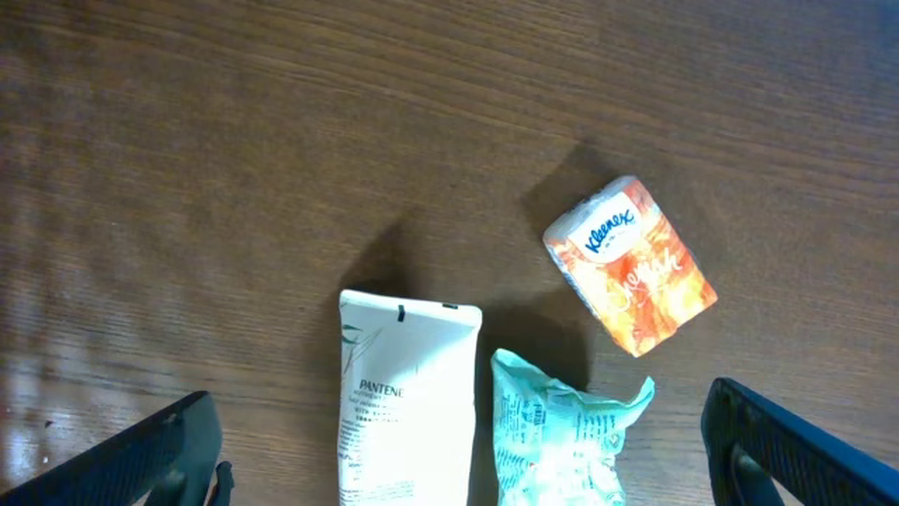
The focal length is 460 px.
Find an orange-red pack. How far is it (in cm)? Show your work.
Pixel: (622, 257)
Opposite edges: (584, 202), (673, 330)
Apparent size = sqrt((673 - 584)^2 + (330 - 202)^2) = 156 px
True size: about 7.6 cm
Depth = focal length * true size / apparent size = 460 * 7.6 / 156 = 22.4 cm
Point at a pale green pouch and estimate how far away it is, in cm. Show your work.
Pixel: (559, 426)
Opposite edges: (493, 427), (625, 427)
Apparent size = 625 - 493 = 132 px
True size: about 6.1 cm
Depth = focal length * true size / apparent size = 460 * 6.1 / 132 = 21.3 cm
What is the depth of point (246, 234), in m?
0.22
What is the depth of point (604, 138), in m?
0.23
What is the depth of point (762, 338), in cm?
26.0
